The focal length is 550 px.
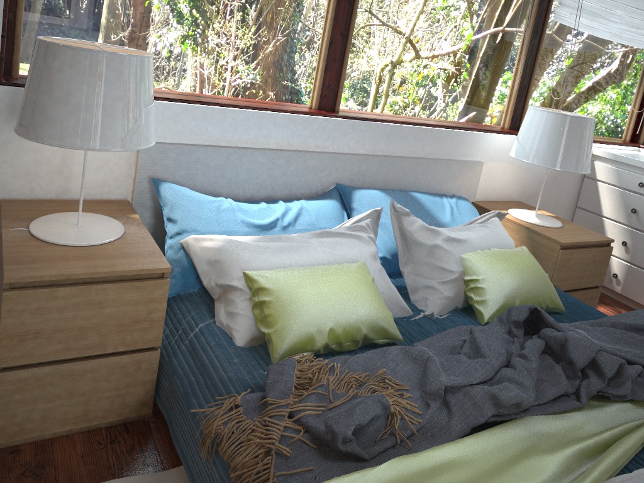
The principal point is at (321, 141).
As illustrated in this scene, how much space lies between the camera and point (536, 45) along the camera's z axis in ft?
10.8

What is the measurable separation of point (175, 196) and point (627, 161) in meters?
2.78

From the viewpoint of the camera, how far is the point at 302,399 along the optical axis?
137 cm

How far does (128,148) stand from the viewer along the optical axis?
63.0 inches

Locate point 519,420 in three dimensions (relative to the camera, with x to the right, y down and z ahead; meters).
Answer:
(0.51, 0.71, 1.41)

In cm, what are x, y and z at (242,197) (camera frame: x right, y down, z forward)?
(-34, 24, 234)

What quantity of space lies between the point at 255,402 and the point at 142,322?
432mm

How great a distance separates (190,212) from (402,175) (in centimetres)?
119

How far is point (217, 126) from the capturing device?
2.25m

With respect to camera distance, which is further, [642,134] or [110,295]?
[642,134]

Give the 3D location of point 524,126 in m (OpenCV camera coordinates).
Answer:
(1.05, -0.08, 2.85)

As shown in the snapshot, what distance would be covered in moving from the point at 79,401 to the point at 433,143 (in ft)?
6.48

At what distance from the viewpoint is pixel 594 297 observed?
2.83 m

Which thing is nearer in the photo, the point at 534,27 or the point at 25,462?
the point at 25,462

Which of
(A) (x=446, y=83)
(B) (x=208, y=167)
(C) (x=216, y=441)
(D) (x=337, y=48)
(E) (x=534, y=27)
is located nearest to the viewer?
(C) (x=216, y=441)

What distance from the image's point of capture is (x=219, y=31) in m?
2.30

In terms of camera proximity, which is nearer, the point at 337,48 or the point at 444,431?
the point at 444,431

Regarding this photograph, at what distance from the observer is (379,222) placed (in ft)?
7.99

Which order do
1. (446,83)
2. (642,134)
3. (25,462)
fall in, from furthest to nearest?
1. (642,134)
2. (446,83)
3. (25,462)

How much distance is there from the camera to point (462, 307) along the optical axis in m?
2.16

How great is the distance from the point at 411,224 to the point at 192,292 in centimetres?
91

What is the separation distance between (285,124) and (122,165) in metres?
0.70

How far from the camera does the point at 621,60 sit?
3768 millimetres
